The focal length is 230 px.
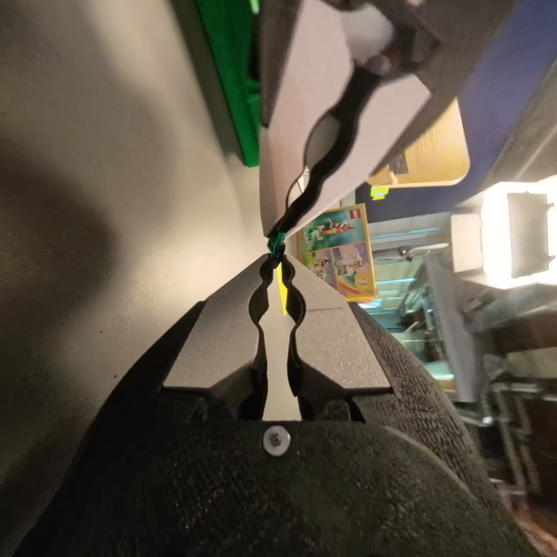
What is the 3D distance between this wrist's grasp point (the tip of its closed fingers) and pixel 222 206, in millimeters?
82

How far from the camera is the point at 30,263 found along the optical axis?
75 mm

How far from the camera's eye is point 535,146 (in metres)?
2.318

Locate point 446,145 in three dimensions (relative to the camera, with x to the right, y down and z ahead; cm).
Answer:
(37.0, -29.3, 51.6)

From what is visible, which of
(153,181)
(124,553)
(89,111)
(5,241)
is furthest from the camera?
(153,181)

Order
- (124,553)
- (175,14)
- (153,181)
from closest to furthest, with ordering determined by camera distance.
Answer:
(124,553), (153,181), (175,14)

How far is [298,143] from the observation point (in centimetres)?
10.6

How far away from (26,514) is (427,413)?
4.57 inches

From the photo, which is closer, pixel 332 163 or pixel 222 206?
pixel 332 163

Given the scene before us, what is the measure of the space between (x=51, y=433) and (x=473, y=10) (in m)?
0.202

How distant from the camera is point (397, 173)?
508 millimetres

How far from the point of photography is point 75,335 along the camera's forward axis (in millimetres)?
85

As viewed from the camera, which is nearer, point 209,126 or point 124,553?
point 124,553

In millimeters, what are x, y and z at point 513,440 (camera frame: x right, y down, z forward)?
(3683, 2540, 3670)

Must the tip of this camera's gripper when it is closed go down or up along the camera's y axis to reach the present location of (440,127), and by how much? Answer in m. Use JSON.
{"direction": "up", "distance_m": 0.325}

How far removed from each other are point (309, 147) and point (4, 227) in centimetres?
14.5

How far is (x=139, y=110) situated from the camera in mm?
124

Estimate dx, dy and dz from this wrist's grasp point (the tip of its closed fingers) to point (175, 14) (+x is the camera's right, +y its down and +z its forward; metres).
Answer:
(-0.072, -0.173, 0.012)

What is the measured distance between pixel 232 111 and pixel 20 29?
0.175m

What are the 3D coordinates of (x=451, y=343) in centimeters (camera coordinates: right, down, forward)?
(323.5, 122.3, 436.8)

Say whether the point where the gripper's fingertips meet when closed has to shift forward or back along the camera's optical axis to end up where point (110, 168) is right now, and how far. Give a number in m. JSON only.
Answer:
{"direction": "back", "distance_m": 0.048}

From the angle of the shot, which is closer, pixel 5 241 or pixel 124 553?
pixel 124 553

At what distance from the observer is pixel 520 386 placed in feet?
10.168

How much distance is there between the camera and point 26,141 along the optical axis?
0.077 meters

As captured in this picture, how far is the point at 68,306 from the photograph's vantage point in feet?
0.274

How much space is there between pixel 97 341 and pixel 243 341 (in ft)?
0.200

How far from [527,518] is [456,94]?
567.6 centimetres
